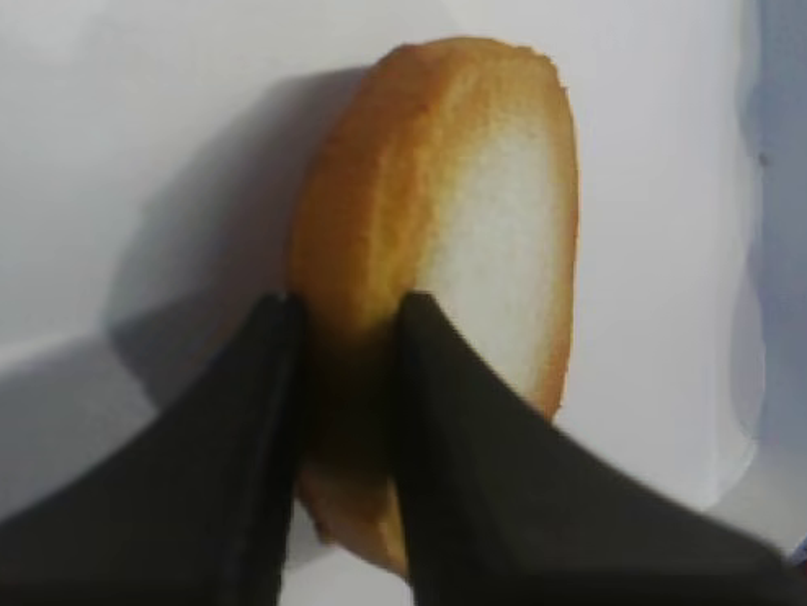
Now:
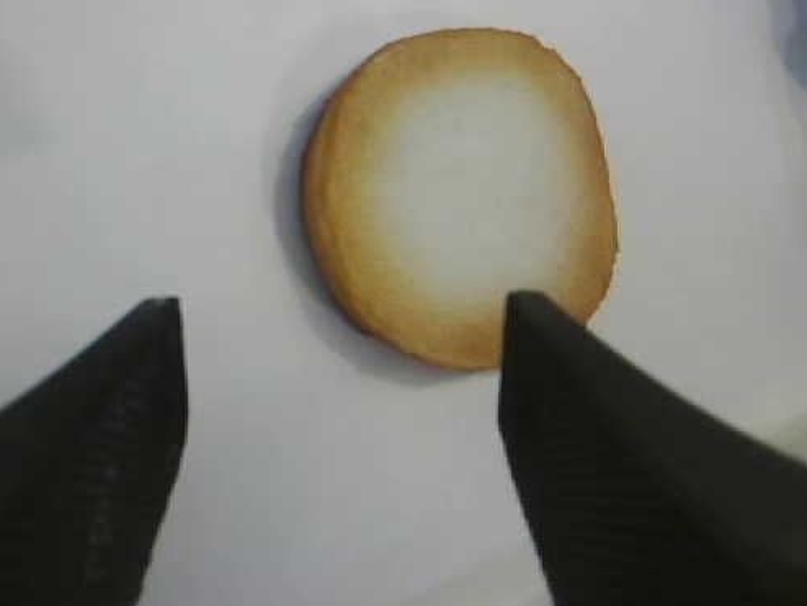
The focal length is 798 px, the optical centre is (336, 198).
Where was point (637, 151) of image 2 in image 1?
[597, 220]
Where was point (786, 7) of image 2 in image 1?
[753, 59]
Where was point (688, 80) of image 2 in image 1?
[658, 136]
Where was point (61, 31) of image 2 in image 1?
out of view
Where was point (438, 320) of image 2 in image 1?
hidden
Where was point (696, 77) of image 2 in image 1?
[666, 132]
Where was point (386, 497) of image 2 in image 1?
out of view
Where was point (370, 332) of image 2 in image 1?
hidden
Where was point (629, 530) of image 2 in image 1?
on the gripper
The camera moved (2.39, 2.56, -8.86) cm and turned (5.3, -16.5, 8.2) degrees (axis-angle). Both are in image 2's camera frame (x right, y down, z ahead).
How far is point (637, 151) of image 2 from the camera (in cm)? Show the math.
In image 1: (597, 220)
Lens distortion: small
Without the rotation = (597, 220) rotated by (-5.3, 16.5, -8.2) degrees = (895, 242)
Parallax in x = 895 - 637 = 258 px
Pixels from centre = 895 - 336 = 559 px
Depth = (focal length · move right - pixels from centre · move ahead) / parallax = (798 · 2.39 - 559 · (-8.86)) / 258 = (1907.22 - (-4952.74)) / 258 = 6859.96 / 258 = 26.6 cm
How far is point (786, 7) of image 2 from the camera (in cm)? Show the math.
In image 1: (753, 59)
Lens distortion: small
Without the rotation = (753, 59) rotated by (-5.3, 16.5, -8.2) degrees = (1070, 23)
Parallax in x = 1070 - 786 = 284 px
Pixels from centre = 1070 - 336 = 734 px
Depth = (focal length · move right - pixels from centre · move ahead) / parallax = (798 · 2.39 - 734 · (-8.86)) / 284 = (1907.22 - (-6503.24)) / 284 = 8410.46 / 284 = 29.6 cm
